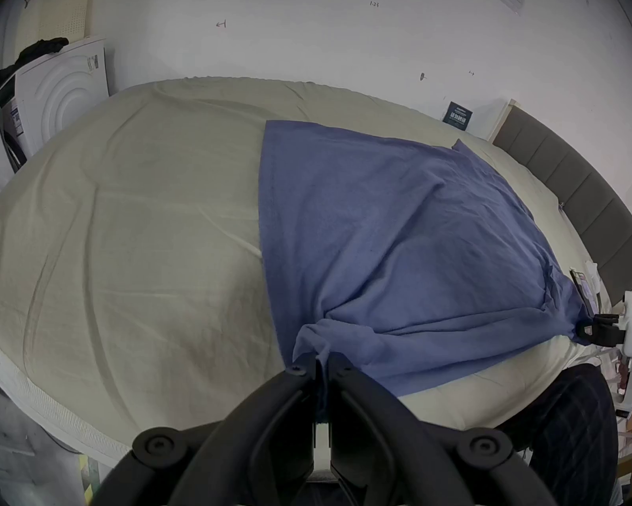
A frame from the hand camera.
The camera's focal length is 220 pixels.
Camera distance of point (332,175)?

30 cm.

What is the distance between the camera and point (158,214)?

21 cm.

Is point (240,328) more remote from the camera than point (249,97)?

No.

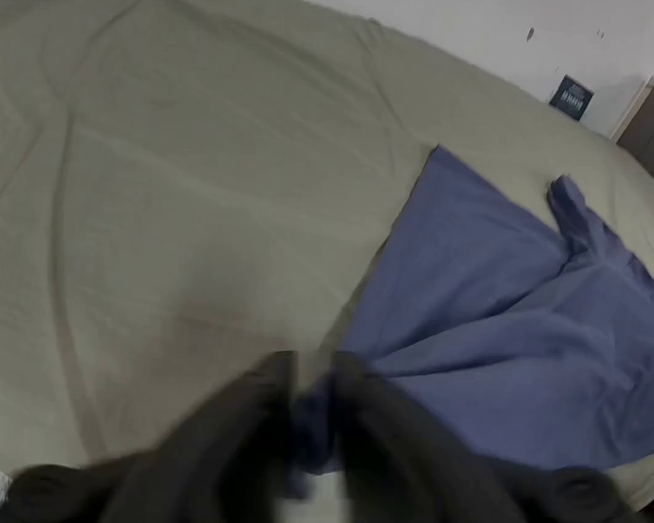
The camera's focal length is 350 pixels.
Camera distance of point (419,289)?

27 cm.

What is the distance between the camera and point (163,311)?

20 cm.

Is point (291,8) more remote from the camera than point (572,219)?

Yes.

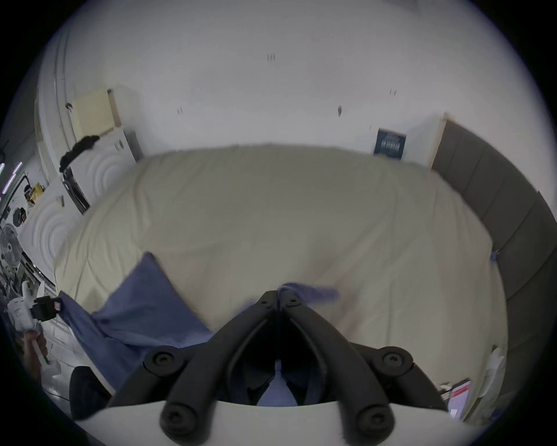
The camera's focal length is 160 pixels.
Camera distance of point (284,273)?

30 cm.

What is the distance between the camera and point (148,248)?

35 cm.

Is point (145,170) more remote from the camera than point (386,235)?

Yes.

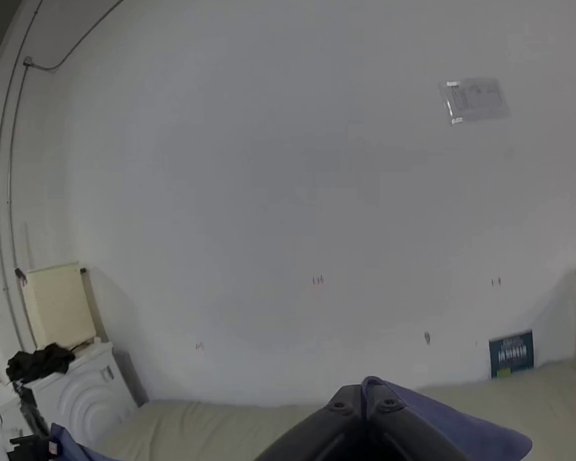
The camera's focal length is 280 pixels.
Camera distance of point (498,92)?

73 cm.

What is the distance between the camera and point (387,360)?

91 cm.

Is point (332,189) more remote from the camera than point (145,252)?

No.

